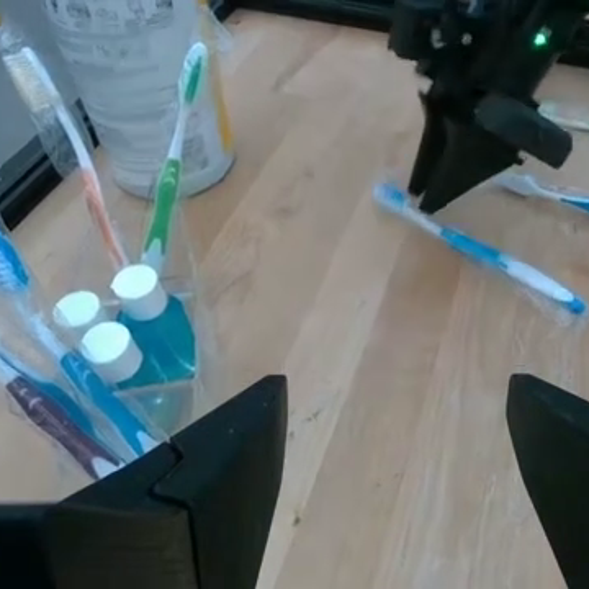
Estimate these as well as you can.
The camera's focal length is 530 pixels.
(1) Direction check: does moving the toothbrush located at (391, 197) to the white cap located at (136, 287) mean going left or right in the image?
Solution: left
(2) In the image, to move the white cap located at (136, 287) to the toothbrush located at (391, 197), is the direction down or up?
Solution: up
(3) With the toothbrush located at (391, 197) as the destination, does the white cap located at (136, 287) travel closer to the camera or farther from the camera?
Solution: farther
